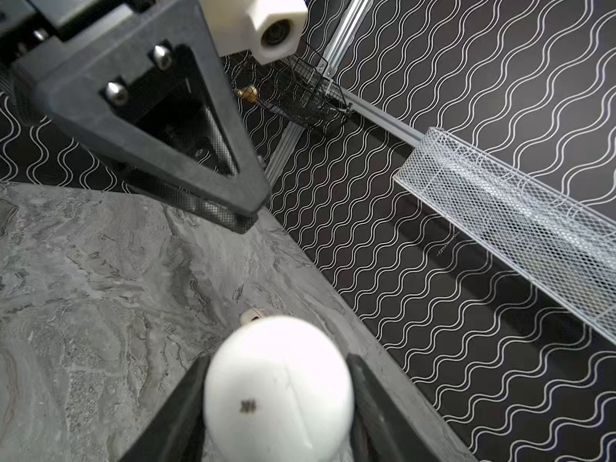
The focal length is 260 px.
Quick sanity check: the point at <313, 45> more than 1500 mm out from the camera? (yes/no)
no
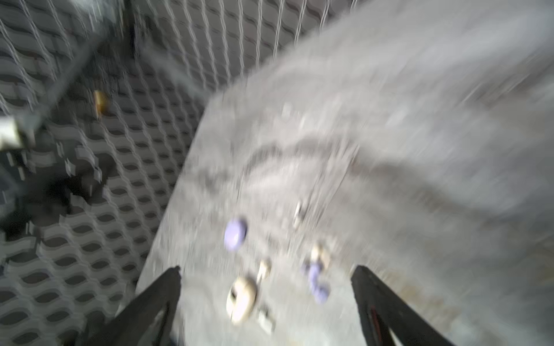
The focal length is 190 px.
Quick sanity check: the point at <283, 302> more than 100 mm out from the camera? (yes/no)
yes
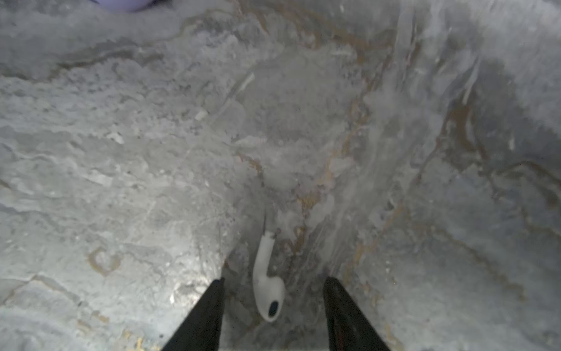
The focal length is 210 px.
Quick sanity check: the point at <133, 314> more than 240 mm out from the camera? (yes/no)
no
